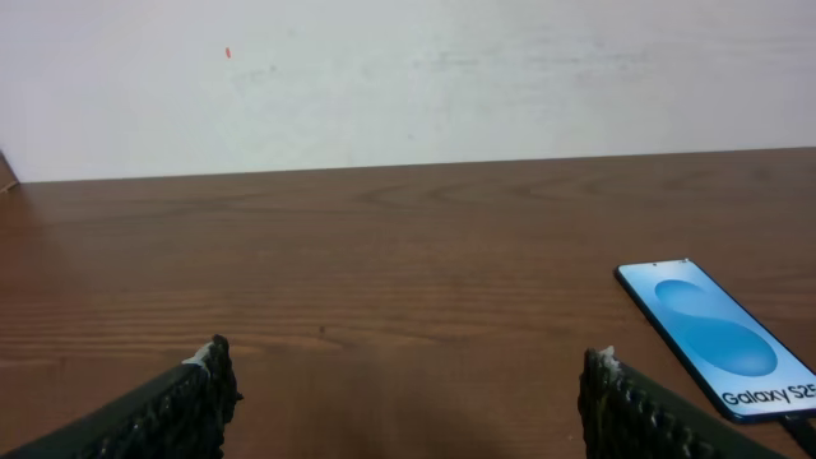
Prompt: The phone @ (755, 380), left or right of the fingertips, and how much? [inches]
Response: 9.0 inches to the right to line up with the phone @ (755, 380).

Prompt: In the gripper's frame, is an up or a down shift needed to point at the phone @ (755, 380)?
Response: In the gripper frame, the vertical direction toward the phone @ (755, 380) is down.

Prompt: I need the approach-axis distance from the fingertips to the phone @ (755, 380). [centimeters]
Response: I'd say 13.0 centimeters.

